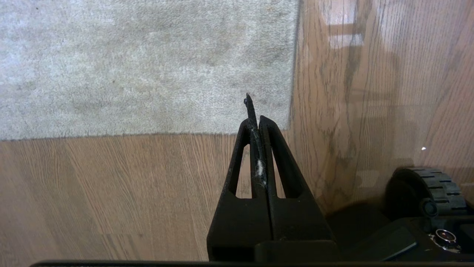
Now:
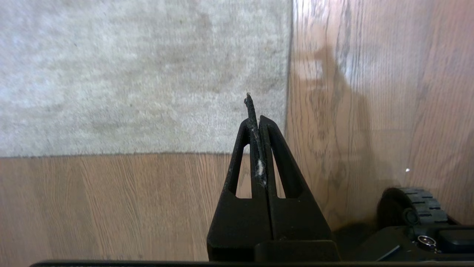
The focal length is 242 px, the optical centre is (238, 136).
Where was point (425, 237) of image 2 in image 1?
[444, 231]
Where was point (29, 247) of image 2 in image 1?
[27, 228]
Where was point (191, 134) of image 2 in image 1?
[185, 113]
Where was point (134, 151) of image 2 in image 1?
[123, 132]
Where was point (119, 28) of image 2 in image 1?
out of view
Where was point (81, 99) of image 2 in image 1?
[55, 76]
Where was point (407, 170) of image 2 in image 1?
[423, 148]
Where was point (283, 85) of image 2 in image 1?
[289, 56]
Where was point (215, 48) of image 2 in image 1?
[208, 10]
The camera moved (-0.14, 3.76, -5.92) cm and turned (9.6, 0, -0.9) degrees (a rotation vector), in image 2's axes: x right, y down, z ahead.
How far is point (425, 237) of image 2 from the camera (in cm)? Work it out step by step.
Match in image 1: (444, 231)
Lens distortion: small
Without the rotation = (444, 231) rotated by (-9.6, 0, 0.9) degrees = (460, 285)
Shift in y = 285 − 237 = 48 px
Pixels from centre = 285 − 136 = 149 px
Depth = (focal length × move down − pixels from centre × move ahead) ÷ shift = (242 × 3.76 − 149 × (-5.92)) ÷ 48 = (909.92 − (-882.08)) ÷ 48 = 1792 ÷ 48 = 37.3 cm
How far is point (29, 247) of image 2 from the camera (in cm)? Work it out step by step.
Match in image 1: (27, 228)
Lens distortion: small
Without the rotation = (27, 228) rotated by (-9.6, 0, 0.9) degrees = (8, 274)
Shift in y = 274 − 247 = 27 px
Pixels from centre = 274 − 136 = 138 px
Depth = (focal length × move down − pixels from centre × move ahead) ÷ shift = (242 × 3.76 − 138 × (-5.92)) ÷ 27 = (909.92 − (-816.96)) ÷ 27 = 1726.88 ÷ 27 = 64.0 cm
